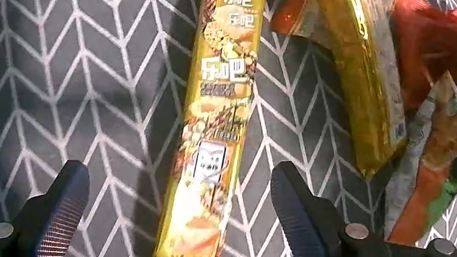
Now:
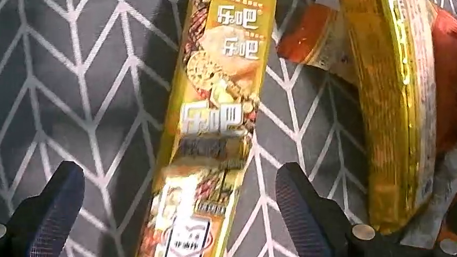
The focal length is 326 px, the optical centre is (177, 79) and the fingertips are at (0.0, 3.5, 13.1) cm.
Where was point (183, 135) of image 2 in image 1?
[203, 81]
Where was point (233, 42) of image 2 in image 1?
[236, 16]
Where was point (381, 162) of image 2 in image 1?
[360, 115]
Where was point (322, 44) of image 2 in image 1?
[303, 19]
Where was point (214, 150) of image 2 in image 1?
[226, 92]
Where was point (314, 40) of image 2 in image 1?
[296, 16]
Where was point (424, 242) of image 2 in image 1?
[406, 182]
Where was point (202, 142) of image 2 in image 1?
[217, 86]
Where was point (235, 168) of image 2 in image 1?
[242, 105]
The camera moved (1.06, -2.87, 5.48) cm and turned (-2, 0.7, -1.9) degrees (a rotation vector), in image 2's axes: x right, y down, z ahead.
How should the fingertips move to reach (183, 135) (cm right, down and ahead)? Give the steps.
In image 1: (203, 81)
Lens distortion: small
With the camera's turn undone = (203, 81) rotated by (2, -0.7, 1.9) degrees = (199, 70)
Disparity in y = 70 - 135 = -65 px
Pixels from centre = 70 - 79 = -9 px
Depth = (focal length * move down - pixels from centre * move ahead) / disparity = (326 * (-2.87) - (-9) * 5.48) / (-65) = (-935.62 - (-49.32)) / (-65) = -886.3 / (-65) = 13.6 cm
Right of the camera = (x - centre x) * depth / focal length = (183 - 177) * 13.6 / 326 = 0.3 cm
Down from the camera = (y - centre y) * depth / focal length = (135 - 79) * 13.6 / 326 = 2.3 cm
Offset = (right, down, depth) - fingertips = (0.3, 2.3, 13.6) - (0.0, 3.5, 13.1) = (0.3, -1.2, 0.5) cm
Would the fingertips close on that exact spot? maybe
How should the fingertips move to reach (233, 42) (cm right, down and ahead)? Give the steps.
In image 1: (236, 16)
Lens distortion: small
With the camera's turn undone = (236, 16) rotated by (2, -0.7, 1.9) degrees = (235, 6)
Disparity in y = 6 - 42 = -36 px
Pixels from centre = 6 - 79 = -73 px
Depth = (focal length * move down - pixels from centre * move ahead) / disparity = (326 * (-2.87) - (-73) * 5.48) / (-36) = (-935.62 - (-400.04)) / (-36) = -535.58 / (-36) = 14.9 cm
Right of the camera = (x - centre x) * depth / focal length = (233 - 177) * 14.9 / 326 = 2.6 cm
Down from the camera = (y - centre y) * depth / focal length = (42 - 79) * 14.9 / 326 = -1.7 cm
Offset = (right, down, depth) - fingertips = (2.6, -1.7, 14.9) - (0.0, 3.5, 13.1) = (2.6, -5.2, 1.8) cm
Would the fingertips close on that exact spot? no
